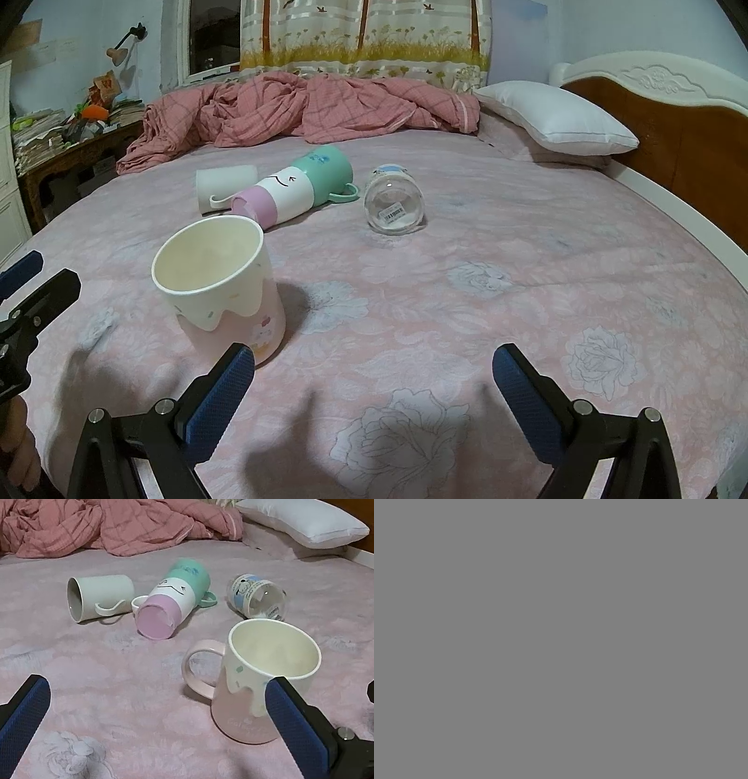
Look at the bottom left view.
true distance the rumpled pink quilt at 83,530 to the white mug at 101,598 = 70 centimetres.
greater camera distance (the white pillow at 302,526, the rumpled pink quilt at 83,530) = The rumpled pink quilt.
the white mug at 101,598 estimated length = 13 centimetres.
